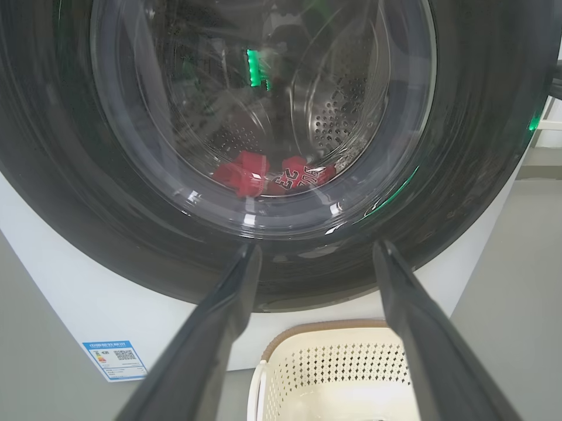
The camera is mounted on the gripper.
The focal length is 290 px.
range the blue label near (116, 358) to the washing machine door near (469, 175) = 560 millimeters.
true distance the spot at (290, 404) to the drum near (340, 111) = 468 millimeters.
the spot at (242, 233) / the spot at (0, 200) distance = 245 millimeters.
